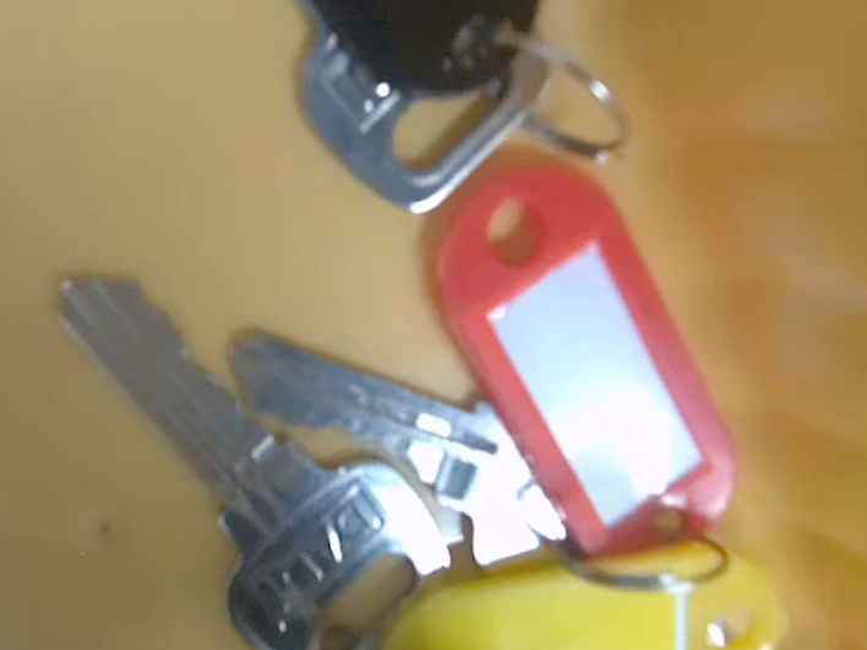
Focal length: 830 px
Q1. Determine the length of the red-tagged key at pixel [554, 311]. In inches, please. No need to be exact. Digits only.
A1. 2

